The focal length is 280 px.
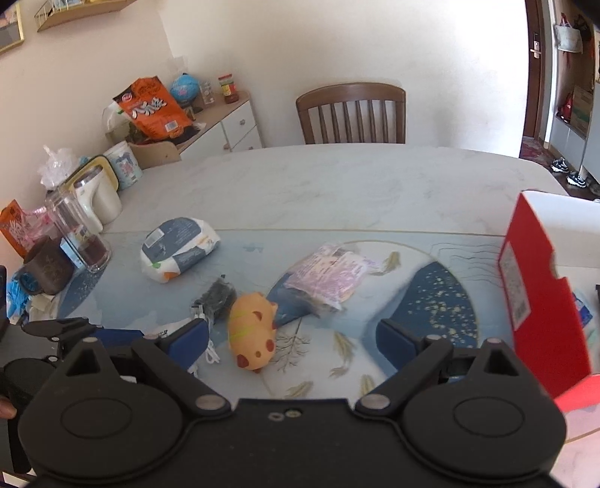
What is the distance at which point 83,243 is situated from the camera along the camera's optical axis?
0.431m

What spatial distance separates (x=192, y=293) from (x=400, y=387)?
347 millimetres

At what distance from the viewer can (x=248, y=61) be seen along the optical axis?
3.358 ft

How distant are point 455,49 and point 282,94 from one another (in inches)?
31.46

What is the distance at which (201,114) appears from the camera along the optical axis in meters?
1.089

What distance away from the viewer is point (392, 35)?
0.803 meters

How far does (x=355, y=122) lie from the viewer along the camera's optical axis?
1093 millimetres

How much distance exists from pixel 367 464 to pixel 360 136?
1.261 metres

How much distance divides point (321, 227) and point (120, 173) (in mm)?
652

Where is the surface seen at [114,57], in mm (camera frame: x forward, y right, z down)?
(715, -709, -787)

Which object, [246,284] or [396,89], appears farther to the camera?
[396,89]

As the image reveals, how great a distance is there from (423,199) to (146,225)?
0.534m

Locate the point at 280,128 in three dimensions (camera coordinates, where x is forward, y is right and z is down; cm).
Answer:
(123.9, -6.3, -61.2)

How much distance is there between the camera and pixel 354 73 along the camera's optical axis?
38.32 inches

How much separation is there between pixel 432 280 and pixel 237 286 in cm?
24.4

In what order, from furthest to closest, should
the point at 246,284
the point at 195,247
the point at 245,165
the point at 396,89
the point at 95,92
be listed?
the point at 396,89 → the point at 95,92 → the point at 245,165 → the point at 195,247 → the point at 246,284

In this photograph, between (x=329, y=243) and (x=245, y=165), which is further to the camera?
(x=245, y=165)

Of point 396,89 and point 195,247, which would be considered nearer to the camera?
point 195,247

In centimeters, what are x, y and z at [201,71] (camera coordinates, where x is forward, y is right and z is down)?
(108.9, -45.0, -89.7)

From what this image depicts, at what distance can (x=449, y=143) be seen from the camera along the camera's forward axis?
106.3 cm

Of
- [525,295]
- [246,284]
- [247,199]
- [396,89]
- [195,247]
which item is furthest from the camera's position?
[396,89]

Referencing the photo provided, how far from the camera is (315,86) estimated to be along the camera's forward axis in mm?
1059

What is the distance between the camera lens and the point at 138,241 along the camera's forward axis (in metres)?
0.494
